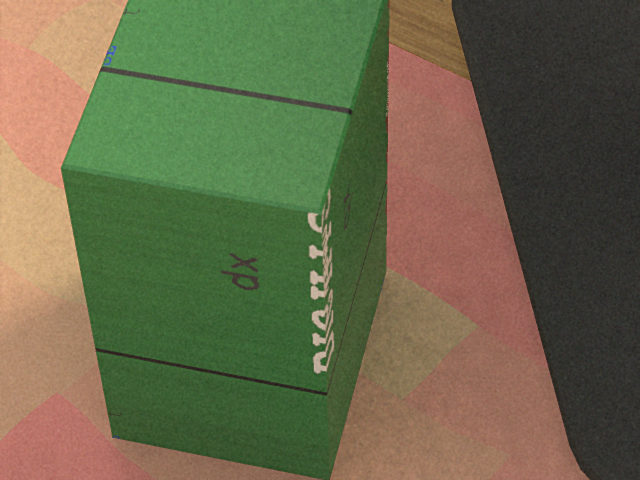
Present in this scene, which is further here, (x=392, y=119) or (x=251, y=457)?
(x=392, y=119)

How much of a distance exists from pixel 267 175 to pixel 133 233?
0.040m

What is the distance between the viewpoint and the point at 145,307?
0.524 meters

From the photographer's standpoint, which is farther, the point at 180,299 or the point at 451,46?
the point at 451,46

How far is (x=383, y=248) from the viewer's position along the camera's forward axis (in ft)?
1.963

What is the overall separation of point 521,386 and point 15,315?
0.151 meters

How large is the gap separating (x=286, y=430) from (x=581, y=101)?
0.156 m

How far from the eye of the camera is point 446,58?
666 millimetres

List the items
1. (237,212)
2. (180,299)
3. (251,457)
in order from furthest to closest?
(251,457) > (180,299) > (237,212)

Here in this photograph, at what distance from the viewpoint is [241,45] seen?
50.5cm

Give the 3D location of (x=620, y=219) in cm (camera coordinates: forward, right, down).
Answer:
(61.3, 9.0, -0.6)

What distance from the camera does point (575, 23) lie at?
660mm

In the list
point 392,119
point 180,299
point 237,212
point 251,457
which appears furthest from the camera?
point 392,119

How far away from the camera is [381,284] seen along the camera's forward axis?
1.998 feet

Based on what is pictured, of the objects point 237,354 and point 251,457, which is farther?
point 251,457

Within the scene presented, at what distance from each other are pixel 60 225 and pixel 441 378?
0.128 meters

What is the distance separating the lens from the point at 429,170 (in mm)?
639

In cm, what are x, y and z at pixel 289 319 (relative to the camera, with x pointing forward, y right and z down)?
(51.2, -0.8, 2.0)

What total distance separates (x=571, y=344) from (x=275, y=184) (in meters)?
0.142

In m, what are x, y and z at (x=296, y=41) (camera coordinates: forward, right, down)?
(0.506, -0.006, -0.049)

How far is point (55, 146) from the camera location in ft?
2.124

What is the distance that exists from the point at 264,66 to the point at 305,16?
0.063 feet

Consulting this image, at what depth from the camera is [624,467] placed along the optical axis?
0.562 meters
